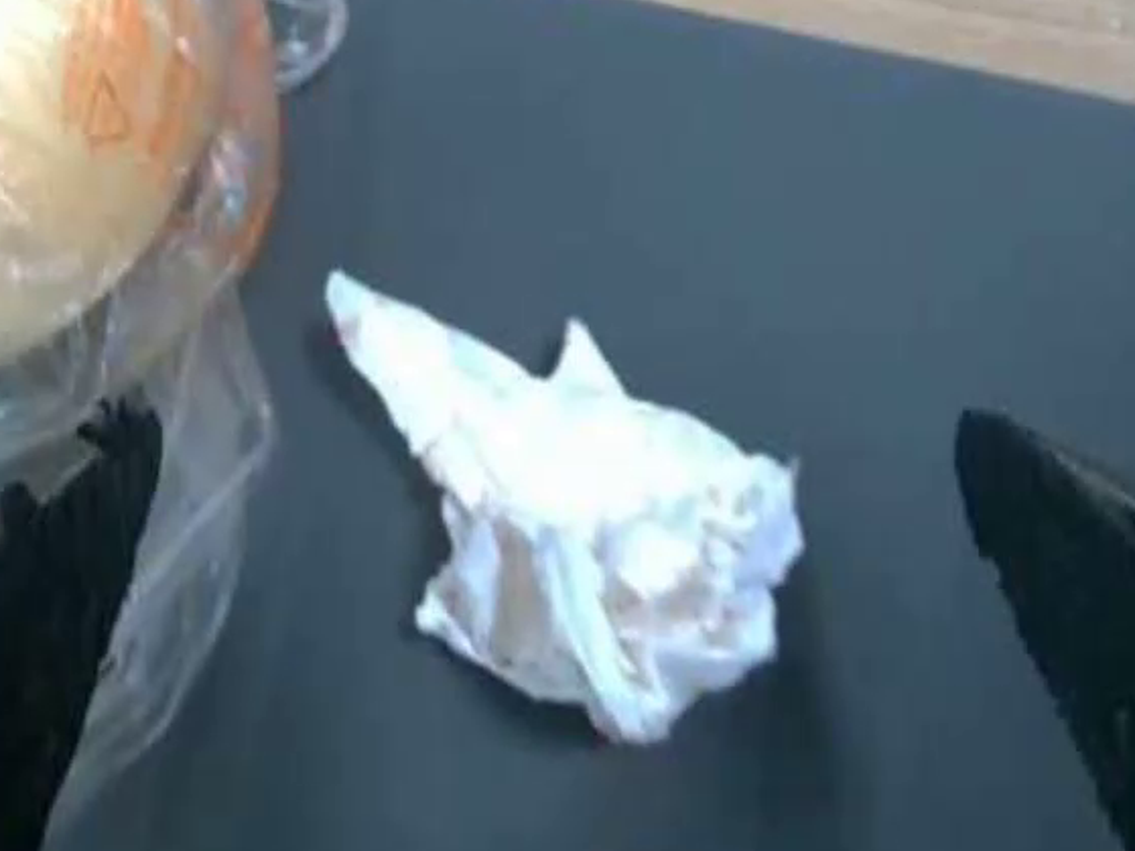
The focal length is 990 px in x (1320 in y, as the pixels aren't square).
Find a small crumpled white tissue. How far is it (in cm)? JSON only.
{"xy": [606, 535], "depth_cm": 12.6}
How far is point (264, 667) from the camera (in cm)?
13.6
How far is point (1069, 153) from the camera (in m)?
0.193
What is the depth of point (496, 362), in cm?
14.8
